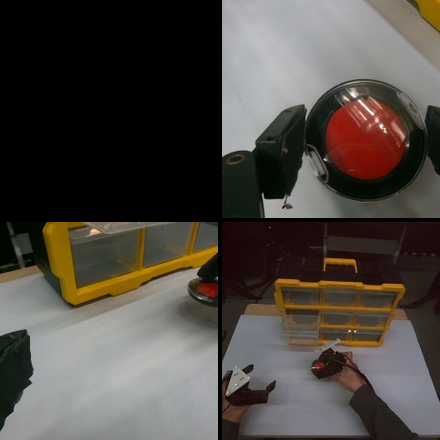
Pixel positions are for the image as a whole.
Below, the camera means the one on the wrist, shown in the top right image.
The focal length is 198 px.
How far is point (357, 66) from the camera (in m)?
0.167
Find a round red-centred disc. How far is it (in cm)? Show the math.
Pixel: (366, 139)
Edge pixels: (337, 111), (394, 168)
Size in pixels = sqrt((394 - 337)^2 + (168 - 111)^2) = 81 px
True size ≈ 3.3 cm
Distance from the camera = focal length * true size / size in pixels = 198 * 3.3 / 81 = 8.1 cm
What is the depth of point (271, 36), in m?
0.181
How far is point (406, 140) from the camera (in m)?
0.082
